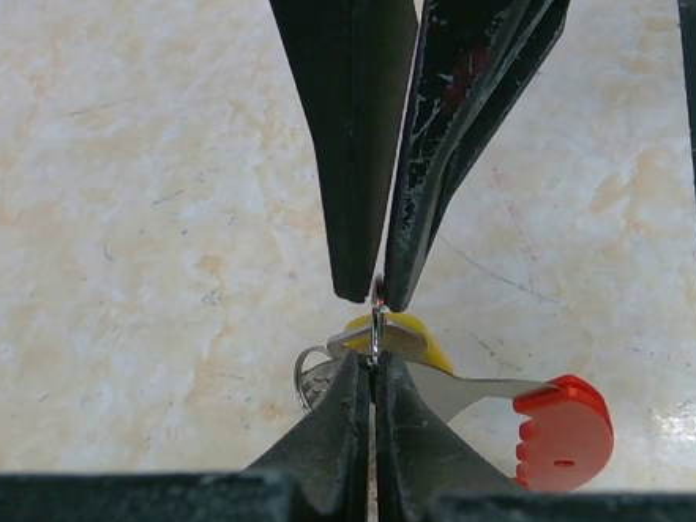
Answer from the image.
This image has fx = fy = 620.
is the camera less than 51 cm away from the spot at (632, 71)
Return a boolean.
true
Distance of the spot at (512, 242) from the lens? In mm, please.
329 mm
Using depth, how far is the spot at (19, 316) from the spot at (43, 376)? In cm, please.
5.9 cm
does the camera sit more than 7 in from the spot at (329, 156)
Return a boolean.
false
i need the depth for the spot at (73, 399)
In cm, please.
36.4 cm
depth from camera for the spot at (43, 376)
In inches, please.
15.0 in
